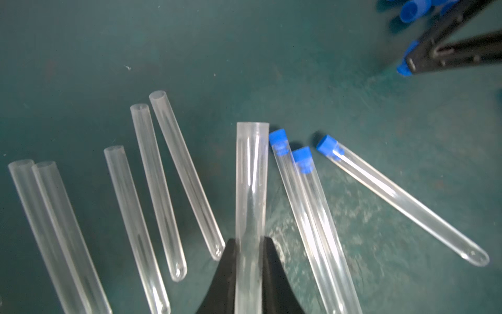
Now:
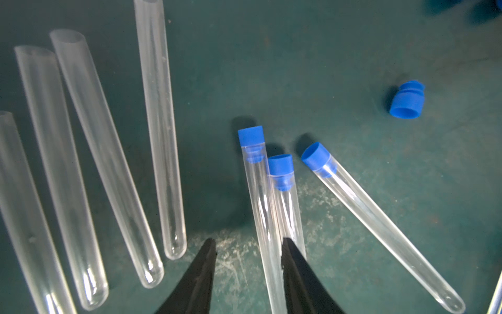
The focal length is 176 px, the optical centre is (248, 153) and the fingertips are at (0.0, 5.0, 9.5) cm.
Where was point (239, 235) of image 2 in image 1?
[279, 214]
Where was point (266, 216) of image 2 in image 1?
[297, 196]
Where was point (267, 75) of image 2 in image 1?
[282, 95]
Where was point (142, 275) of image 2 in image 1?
[212, 251]
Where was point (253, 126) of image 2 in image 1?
[277, 130]
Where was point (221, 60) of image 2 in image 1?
[250, 91]
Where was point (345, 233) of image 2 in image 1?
[363, 204]
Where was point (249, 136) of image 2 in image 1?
[276, 137]
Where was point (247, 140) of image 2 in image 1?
[275, 140]
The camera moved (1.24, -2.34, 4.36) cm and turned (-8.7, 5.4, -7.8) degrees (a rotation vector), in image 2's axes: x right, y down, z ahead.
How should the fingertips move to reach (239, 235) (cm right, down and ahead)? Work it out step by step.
In image 1: (279, 214)
Lens distortion: small
With the camera's turn undone = (279, 214) rotated by (8.7, -5.4, 7.8) degrees = (255, 187)
Shift in y = 187 - 235 = -48 px
Pixels from centre = 187 - 153 = 34 px
Depth = (focal length * move down - pixels from centre * move ahead) / shift = (176 * (-2.34) - 34 * 4.36) / (-48) = (-411.84 - 148.24) / (-48) = -560.08 / (-48) = 11.7 cm
Right of the camera ≈ -0.6 cm
Down from the camera ≈ 5.1 cm
Offset = (right, down, depth) - fingertips = (-0.6, 5.1, 11.7) - (0.0, 5.0, 9.5) = (-0.6, 0.1, 2.2) cm
Between the fingers? no
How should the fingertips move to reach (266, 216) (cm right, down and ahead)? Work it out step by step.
In image 1: (297, 196)
Lens distortion: small
With the camera's turn undone = (297, 196) rotated by (8.7, -5.4, 7.8) degrees = (274, 173)
Shift in y = 173 - 216 = -43 px
Pixels from centre = 173 - 153 = 20 px
Depth = (focal length * move down - pixels from centre * move ahead) / shift = (176 * (-2.34) - 20 * 4.36) / (-43) = (-411.84 - 87.2) / (-43) = -499.04 / (-43) = 11.6 cm
Right of the camera ≈ 1.2 cm
Down from the camera ≈ 3.9 cm
Offset = (right, down, depth) - fingertips = (1.2, 3.9, 11.6) - (0.0, 5.0, 9.5) = (1.2, -1.1, 2.1) cm
Between the fingers? no
